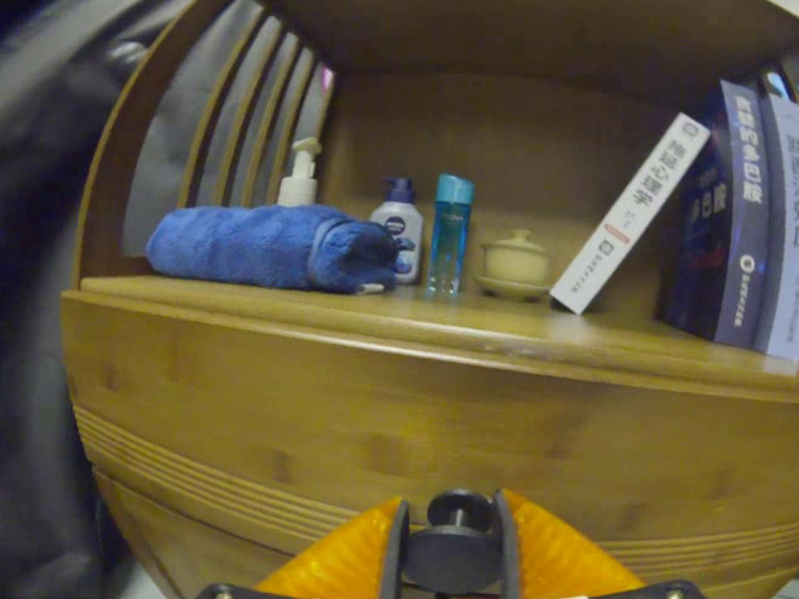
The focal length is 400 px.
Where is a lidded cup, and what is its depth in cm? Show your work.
Position in the image: (516, 264)
Endpoints: (483, 260), (549, 268)
Apparent span = √((549 − 483)² + (268 − 260)²) = 66 px
Actual span ≈ 6.6 cm
Depth = focal length × actual span ÷ apparent span = 400 × 6.6 ÷ 66 = 40.0 cm
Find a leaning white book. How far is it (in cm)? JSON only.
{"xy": [631, 212], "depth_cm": 28.8}
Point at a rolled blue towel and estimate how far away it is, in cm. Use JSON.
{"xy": [271, 246], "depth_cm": 20.6}
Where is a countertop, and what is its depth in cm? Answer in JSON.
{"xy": [519, 335], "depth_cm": 15.7}
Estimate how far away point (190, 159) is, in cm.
24.3
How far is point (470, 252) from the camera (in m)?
0.47
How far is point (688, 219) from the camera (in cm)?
33.7
